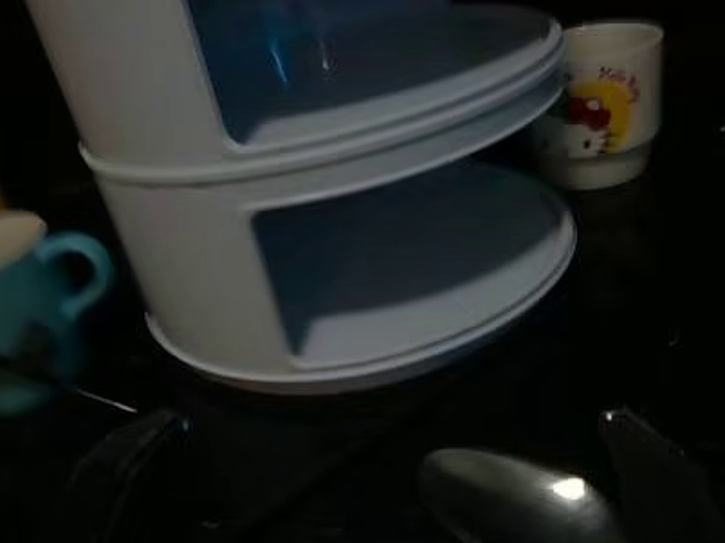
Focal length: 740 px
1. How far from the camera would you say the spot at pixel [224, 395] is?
333mm.
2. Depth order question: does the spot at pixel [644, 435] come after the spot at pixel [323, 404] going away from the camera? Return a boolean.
False
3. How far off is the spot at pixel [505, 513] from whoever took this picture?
Roughly 227mm.
